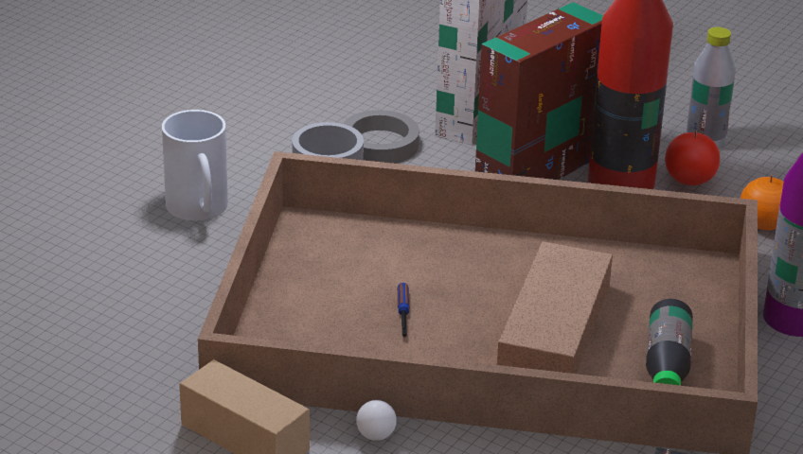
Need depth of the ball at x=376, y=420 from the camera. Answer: 6.7 feet.
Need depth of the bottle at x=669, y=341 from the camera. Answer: 7.0 feet.
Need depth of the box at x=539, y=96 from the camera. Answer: 7.9 feet.
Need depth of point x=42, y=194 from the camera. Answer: 8.1 feet.
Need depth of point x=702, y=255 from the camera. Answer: 7.8 feet.
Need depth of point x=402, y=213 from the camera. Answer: 7.9 feet.
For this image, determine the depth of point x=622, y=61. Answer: 7.8 feet.
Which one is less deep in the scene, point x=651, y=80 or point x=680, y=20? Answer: Point x=651, y=80.
